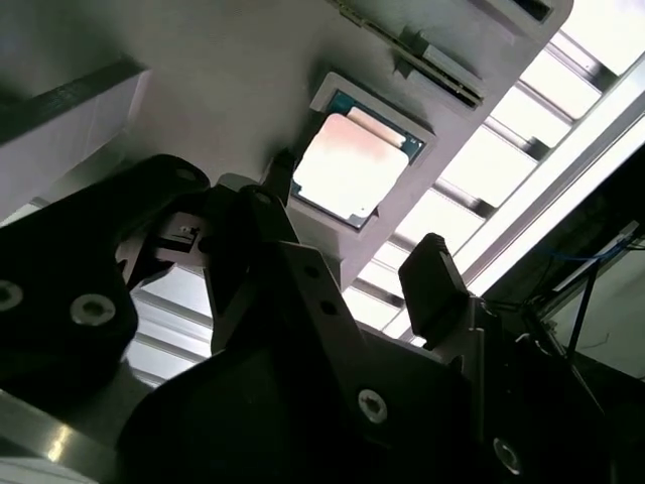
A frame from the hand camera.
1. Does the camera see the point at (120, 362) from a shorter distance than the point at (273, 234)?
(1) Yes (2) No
1
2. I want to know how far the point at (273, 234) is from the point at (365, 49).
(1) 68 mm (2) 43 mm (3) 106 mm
3
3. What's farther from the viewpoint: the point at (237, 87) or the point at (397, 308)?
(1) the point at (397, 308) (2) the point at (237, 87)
1
